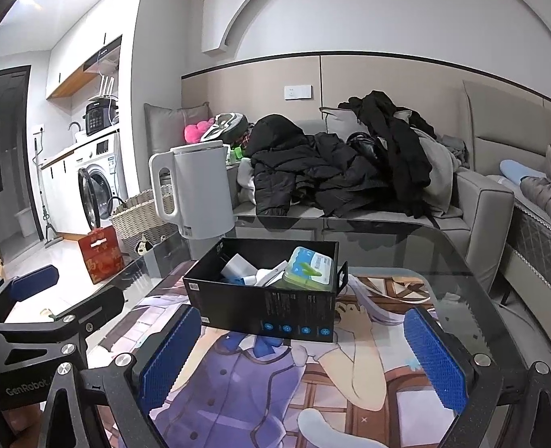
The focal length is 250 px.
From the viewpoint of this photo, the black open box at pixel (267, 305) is 25 centimetres away.
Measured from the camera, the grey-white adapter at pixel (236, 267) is 34 centimetres away.
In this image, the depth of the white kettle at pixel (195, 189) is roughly 53 centimetres.
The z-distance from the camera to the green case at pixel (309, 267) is 27 centimetres.
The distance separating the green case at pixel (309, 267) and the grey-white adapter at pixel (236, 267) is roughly 12 centimetres.
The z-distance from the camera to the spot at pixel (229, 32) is 136 centimetres.
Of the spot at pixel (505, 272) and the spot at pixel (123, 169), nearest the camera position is the spot at pixel (505, 272).
